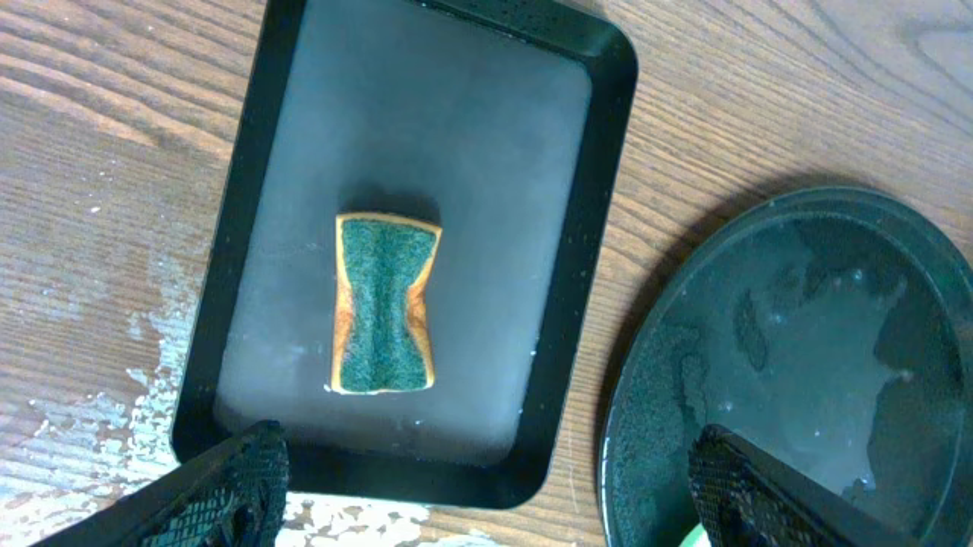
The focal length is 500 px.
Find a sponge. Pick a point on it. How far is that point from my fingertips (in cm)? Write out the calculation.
Where the fingertips would meet: at (486, 449), depth: about 9.5 cm
Sponge: at (386, 245), depth: about 24.9 cm
Forward = object depth - fingertip depth = 24.9 - 9.5 = 15.4 cm
Right of the fingertips: about -5.2 cm
Down from the fingertips: about -4.8 cm
Total distance = sqrt(forward^2 + right^2 + down^2) = sqrt(15.4^2 + (-5.2)^2 + (-4.8)^2) = 16.9 cm
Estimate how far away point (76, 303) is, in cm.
24.1
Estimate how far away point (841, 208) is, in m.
0.354
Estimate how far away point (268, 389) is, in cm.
26.7
